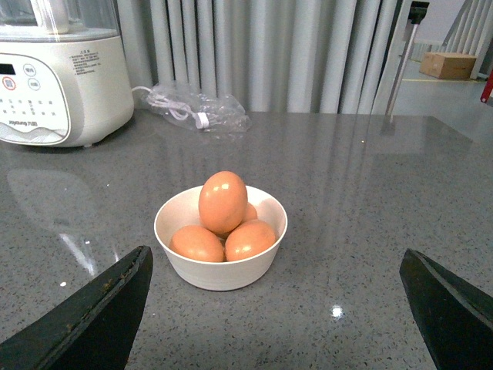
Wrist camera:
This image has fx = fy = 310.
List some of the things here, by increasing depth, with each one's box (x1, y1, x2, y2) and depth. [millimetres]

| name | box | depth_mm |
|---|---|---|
| brown egg | [169, 225, 224, 262] | 256 |
| brown egg | [225, 220, 276, 261] | 259 |
| brown egg | [199, 171, 247, 234] | 262 |
| brown egg | [242, 203, 258, 223] | 302 |
| white bowl | [154, 186, 287, 291] | 304 |
| white kitchen appliance | [0, 0, 134, 146] | 432 |
| white power cable | [132, 86, 195, 120] | 636 |
| clear plastic bag | [133, 81, 252, 133] | 642 |

